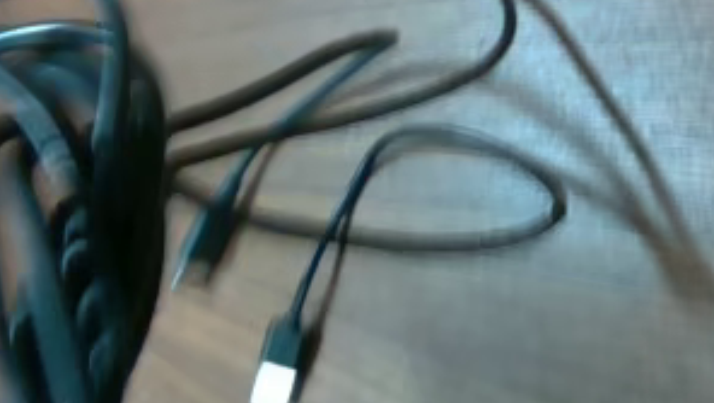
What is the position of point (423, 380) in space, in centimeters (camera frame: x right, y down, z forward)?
(2.0, 5.2, 22.7)

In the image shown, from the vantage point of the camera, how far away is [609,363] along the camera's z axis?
18.3 centimetres

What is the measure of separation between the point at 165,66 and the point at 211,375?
14.9 centimetres

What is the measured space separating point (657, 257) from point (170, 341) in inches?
8.69

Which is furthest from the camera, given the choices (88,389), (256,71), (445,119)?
(256,71)

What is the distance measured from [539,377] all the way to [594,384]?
1.7 cm

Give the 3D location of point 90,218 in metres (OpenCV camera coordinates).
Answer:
(-0.035, 0.002, 0.111)

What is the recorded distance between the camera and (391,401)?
235 mm

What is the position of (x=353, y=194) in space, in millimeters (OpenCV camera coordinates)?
(0, -2, 265)

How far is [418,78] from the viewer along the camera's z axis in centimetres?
25.1

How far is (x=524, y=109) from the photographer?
8.52 inches

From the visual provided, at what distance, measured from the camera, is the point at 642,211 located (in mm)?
183

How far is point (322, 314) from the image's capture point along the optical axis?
26.6cm

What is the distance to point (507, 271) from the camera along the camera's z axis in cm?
21.1

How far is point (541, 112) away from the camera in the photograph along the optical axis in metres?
0.212

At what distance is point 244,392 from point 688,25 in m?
0.198

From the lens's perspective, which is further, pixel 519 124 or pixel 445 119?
pixel 445 119

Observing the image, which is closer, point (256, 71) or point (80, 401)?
point (80, 401)

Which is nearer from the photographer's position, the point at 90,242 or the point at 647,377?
the point at 90,242

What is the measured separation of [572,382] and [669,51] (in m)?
0.086

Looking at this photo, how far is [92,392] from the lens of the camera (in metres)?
0.106

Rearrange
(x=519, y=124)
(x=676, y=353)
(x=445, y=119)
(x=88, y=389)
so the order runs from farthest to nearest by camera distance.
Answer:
1. (x=445, y=119)
2. (x=519, y=124)
3. (x=676, y=353)
4. (x=88, y=389)

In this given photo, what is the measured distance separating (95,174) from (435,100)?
0.147 meters
